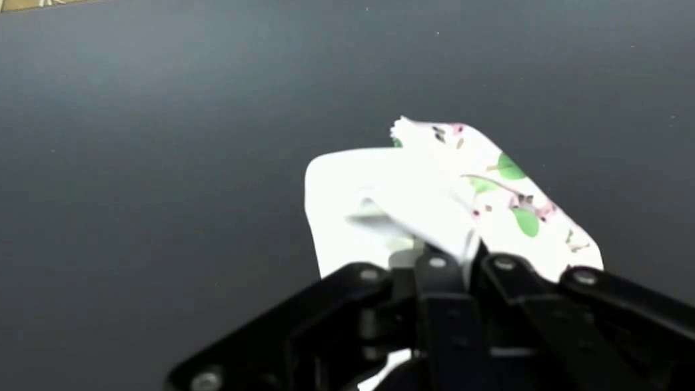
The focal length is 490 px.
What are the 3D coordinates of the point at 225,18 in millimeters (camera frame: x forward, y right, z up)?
(366, -91, 133)

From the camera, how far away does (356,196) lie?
175mm

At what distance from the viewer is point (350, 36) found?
351mm

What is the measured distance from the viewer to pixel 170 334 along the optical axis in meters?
0.42

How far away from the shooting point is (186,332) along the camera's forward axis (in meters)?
0.42

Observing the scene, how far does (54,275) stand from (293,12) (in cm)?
30.7

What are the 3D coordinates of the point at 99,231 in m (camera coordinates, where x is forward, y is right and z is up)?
(0.417, -0.209, -0.030)

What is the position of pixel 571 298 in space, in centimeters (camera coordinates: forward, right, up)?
(11.7, 5.4, -2.5)

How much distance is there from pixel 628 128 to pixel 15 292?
517mm

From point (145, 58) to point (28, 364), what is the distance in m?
0.30

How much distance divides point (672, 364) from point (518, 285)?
34 millimetres

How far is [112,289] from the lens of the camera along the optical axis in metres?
0.42

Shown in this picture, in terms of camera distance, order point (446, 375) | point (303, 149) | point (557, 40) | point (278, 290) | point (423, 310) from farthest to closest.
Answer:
point (278, 290)
point (303, 149)
point (557, 40)
point (423, 310)
point (446, 375)

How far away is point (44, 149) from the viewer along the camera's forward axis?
41.4 centimetres

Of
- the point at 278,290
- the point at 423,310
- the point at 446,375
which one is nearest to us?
the point at 446,375

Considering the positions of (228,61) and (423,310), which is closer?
(423,310)

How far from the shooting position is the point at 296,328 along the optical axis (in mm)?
100

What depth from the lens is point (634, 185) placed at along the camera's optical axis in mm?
331

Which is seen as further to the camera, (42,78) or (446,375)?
(42,78)

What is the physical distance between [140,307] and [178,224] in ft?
0.28

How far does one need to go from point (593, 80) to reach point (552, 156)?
0.187 feet

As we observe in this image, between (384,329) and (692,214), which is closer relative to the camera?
(384,329)

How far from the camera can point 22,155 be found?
1.376 ft
